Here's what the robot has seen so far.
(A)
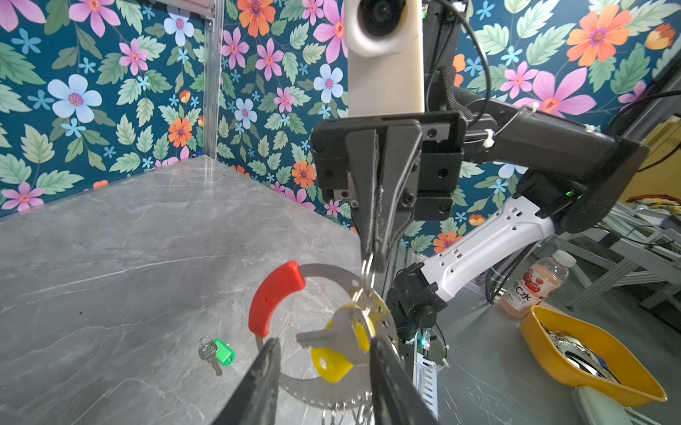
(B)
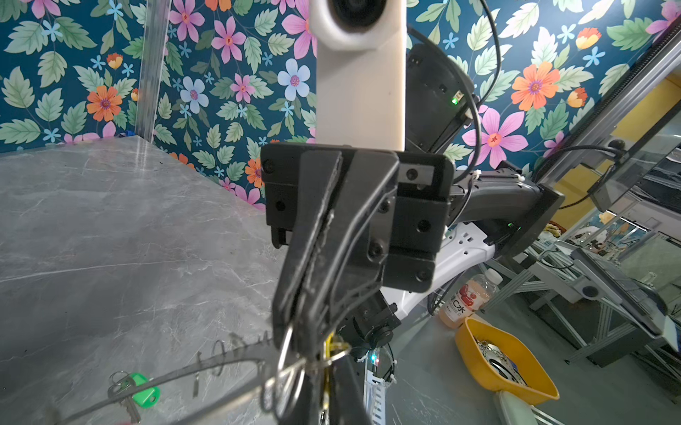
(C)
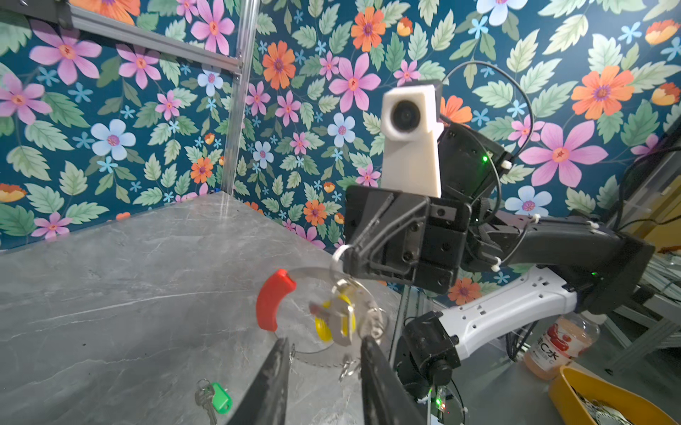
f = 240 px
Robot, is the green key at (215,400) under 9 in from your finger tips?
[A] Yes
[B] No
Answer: [B] No
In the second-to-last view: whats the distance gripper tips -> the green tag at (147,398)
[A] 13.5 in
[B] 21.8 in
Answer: [A] 13.5 in
